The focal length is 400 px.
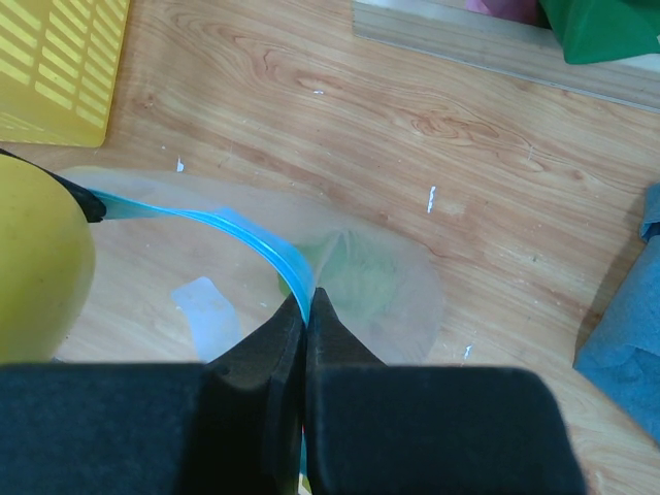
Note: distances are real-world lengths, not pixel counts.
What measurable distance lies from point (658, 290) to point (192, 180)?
412mm

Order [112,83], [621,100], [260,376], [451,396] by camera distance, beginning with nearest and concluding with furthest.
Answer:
1. [451,396]
2. [260,376]
3. [621,100]
4. [112,83]

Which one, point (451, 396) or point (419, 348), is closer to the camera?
point (451, 396)

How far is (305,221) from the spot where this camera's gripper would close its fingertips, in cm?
23.2

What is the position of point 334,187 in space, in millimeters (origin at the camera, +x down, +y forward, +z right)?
(-56, 388, 7)

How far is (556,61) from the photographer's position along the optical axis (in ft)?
1.14

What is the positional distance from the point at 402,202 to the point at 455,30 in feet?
0.52

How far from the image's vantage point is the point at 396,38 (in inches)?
15.28

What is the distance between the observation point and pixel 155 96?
42.0 cm

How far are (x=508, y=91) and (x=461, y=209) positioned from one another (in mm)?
126

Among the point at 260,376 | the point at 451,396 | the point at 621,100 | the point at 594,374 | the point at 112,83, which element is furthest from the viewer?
the point at 112,83

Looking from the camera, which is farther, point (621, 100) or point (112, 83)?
point (112, 83)

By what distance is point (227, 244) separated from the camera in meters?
0.39

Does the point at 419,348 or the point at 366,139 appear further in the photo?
the point at 366,139

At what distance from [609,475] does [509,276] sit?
7.10 inches

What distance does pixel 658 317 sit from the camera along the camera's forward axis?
29.4 centimetres

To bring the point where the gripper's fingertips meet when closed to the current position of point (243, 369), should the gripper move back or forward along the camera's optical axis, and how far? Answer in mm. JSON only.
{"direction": "back", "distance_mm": 75}

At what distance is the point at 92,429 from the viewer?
3.0 centimetres

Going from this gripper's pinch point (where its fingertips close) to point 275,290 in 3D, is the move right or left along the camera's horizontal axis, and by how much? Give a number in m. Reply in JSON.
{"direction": "left", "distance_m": 0.042}

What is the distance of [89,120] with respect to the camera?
15.13 inches

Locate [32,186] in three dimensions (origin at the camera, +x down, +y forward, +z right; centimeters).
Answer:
(-1.8, 12.3, -9.1)

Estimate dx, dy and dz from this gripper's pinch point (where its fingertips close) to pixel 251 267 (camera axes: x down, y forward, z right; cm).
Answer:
(0.2, 23.6, -6.6)

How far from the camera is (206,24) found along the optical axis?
42.6 centimetres

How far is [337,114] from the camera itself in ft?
1.30

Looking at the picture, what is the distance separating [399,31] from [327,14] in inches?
3.38

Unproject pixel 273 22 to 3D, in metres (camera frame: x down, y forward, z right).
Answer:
(-0.234, 0.418, -0.056)

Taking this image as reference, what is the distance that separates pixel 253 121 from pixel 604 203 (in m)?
0.34
